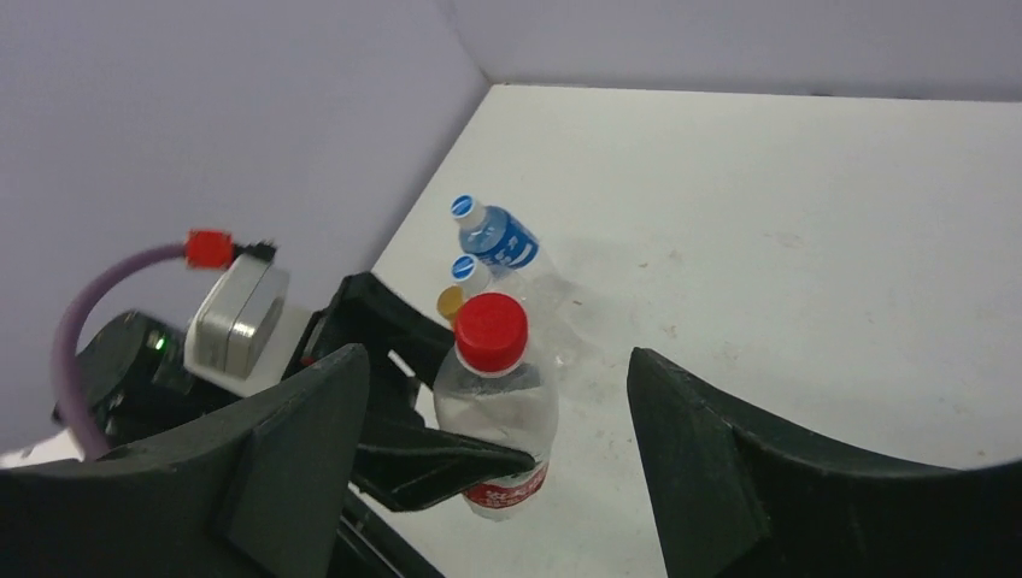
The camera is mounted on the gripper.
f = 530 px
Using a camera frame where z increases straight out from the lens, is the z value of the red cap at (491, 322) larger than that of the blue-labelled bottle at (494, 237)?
No

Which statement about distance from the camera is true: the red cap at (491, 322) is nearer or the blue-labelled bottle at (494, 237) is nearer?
The red cap is nearer

